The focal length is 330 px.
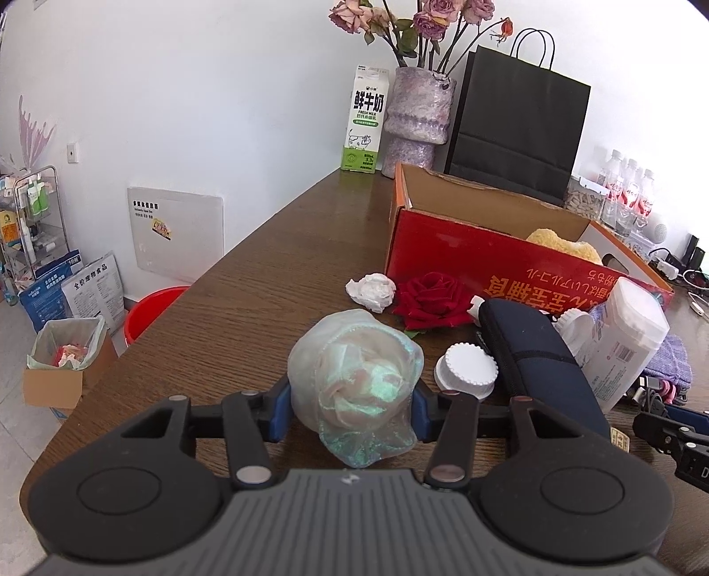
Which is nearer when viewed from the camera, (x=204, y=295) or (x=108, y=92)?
(x=204, y=295)

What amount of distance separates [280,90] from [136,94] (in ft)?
1.731

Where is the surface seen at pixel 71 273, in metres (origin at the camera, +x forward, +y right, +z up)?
(1.026, -1.188, 0.097)

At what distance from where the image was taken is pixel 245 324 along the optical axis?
219 mm

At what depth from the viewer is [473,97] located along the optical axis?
0.525m

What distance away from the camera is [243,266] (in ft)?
0.926

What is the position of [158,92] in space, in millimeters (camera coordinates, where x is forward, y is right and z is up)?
(727, -581, 612)

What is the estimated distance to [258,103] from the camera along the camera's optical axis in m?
0.714

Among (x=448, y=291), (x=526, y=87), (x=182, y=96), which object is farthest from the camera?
(x=182, y=96)

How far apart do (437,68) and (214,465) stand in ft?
2.215

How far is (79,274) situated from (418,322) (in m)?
1.283

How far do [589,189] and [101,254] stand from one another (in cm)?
168.1

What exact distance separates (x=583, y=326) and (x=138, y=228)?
4.123ft

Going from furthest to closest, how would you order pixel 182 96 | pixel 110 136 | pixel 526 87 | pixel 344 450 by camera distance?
1. pixel 110 136
2. pixel 182 96
3. pixel 526 87
4. pixel 344 450

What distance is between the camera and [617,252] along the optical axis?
34.5 cm

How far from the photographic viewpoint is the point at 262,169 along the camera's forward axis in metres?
0.807

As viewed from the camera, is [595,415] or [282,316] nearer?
[595,415]

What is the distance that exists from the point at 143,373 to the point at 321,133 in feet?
2.352

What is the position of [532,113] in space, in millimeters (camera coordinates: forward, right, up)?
(509, 355, 360)

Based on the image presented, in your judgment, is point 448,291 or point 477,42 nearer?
point 448,291

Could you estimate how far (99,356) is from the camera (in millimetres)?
667

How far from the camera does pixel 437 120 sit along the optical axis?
1.837 feet

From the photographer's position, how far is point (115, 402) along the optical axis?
0.144 m
